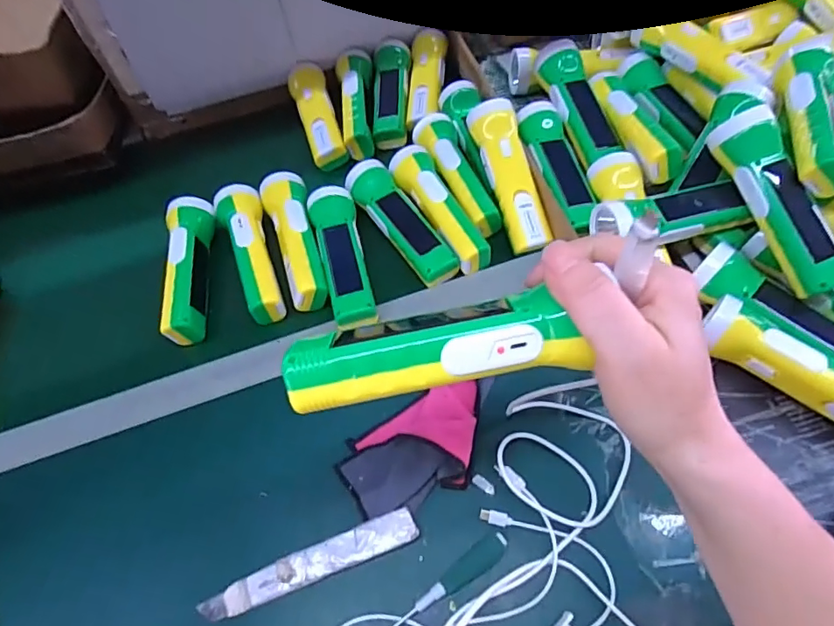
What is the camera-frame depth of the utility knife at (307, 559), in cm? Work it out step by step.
Opposite edges: (198, 613), (413, 520)
True size parallel to the image plane ≈ 18.5 cm
Apparent size = √((413 - 198)² + (613 - 520)²) = 234 px
Focal length ≈ 530 px
Depth = focal length · true size / apparent size = 530 · 18.5 / 234 = 41.9 cm
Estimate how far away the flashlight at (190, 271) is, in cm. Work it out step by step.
Opposite edges: (192, 195), (184, 346)
True size parallel to the image plane ≈ 16.4 cm
Apparent size = √((192 - 184)² + (346 - 195)²) = 151 px
Depth = focal length · true size / apparent size = 530 · 16.4 / 151 = 57.6 cm
